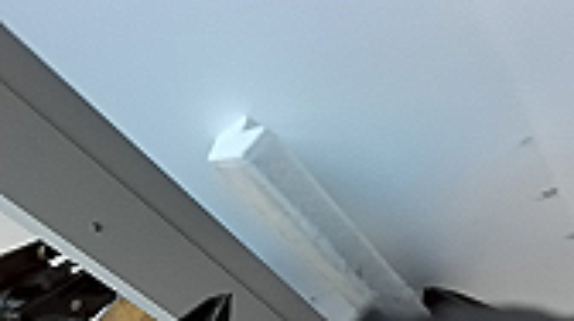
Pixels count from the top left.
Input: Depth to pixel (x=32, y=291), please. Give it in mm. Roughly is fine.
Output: ~290 mm.
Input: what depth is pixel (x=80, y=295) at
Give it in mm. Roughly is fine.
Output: ~303 mm.
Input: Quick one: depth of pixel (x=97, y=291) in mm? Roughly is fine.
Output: ~306 mm.
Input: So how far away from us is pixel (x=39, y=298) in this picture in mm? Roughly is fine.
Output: ~289 mm.
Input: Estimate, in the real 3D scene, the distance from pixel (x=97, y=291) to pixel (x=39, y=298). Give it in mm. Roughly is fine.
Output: ~50 mm.
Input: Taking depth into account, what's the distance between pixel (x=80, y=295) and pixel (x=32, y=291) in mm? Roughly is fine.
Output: ~42 mm.
